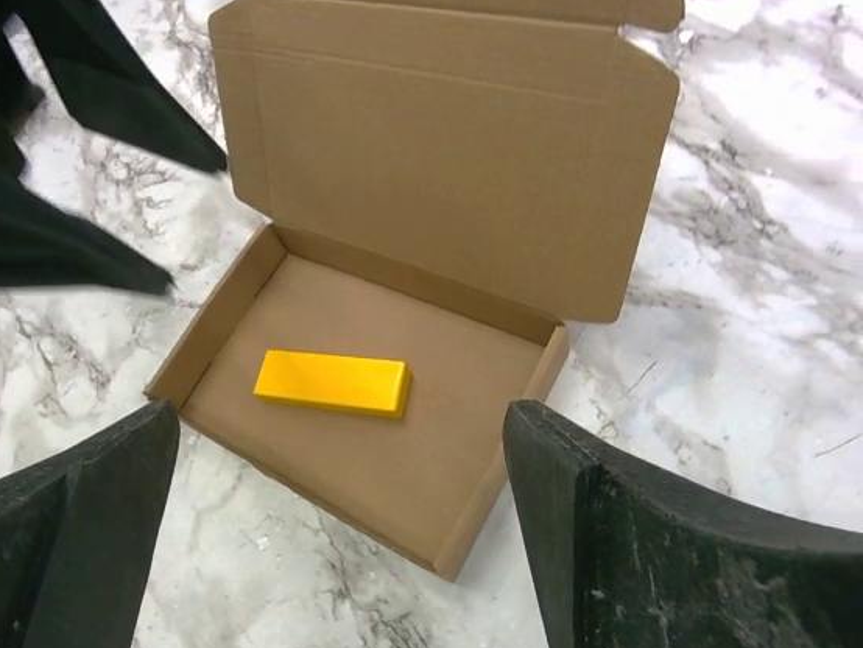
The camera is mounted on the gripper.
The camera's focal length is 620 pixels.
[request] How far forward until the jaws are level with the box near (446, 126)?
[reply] about 6.7 inches
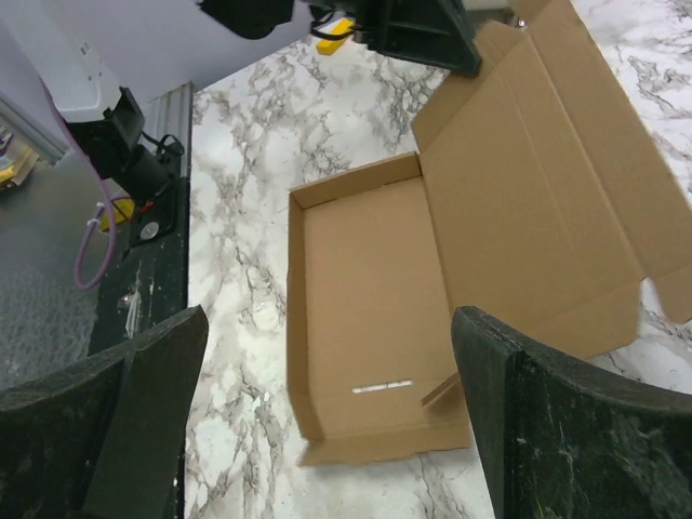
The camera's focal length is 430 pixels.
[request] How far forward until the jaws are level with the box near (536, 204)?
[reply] about 4.4 inches
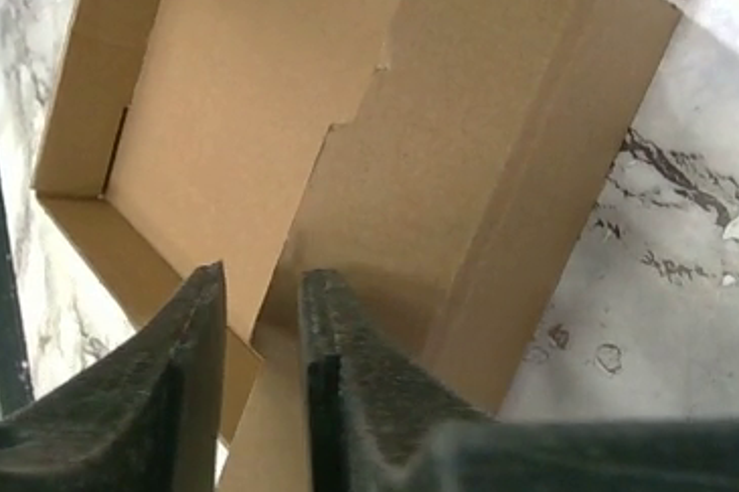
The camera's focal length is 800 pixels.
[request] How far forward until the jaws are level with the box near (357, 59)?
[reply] about 3.6 inches
